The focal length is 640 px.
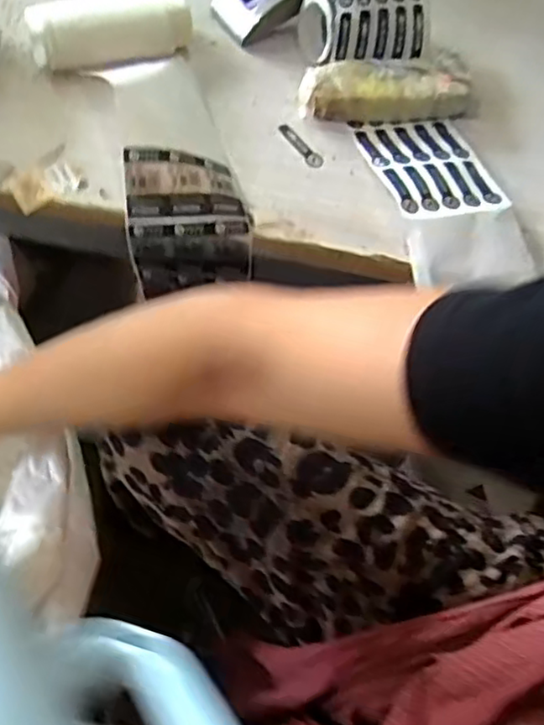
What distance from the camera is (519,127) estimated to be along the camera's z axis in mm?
690

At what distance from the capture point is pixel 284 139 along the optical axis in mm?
598

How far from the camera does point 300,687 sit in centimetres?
50.6

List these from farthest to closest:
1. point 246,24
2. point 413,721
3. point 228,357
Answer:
point 246,24
point 413,721
point 228,357

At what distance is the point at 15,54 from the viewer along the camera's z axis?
22.73 inches

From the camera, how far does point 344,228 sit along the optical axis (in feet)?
1.820

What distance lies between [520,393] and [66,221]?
38.1cm

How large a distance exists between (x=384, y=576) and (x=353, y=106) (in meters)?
0.395

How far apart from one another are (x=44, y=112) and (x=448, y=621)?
52.5 centimetres

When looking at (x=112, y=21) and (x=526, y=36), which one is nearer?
(x=112, y=21)

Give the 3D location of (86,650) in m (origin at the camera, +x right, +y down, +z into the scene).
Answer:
(-0.073, 0.113, 0.230)

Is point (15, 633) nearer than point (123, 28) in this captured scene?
Yes

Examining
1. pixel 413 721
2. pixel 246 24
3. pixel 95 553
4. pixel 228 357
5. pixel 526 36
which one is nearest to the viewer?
pixel 228 357

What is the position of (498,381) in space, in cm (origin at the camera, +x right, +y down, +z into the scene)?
(8.7, 1.0, 27.8)

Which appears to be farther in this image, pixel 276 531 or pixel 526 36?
pixel 526 36

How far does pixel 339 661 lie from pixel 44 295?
753 mm

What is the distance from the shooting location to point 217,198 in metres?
0.524

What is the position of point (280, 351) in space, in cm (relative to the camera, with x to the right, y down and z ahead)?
(0.1, -0.3, 34.3)

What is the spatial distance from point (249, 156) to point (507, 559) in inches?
15.39

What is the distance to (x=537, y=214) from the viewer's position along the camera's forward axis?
2.005 feet

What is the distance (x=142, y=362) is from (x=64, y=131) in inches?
11.12

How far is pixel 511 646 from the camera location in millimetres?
447

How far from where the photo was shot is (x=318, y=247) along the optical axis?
0.543 m
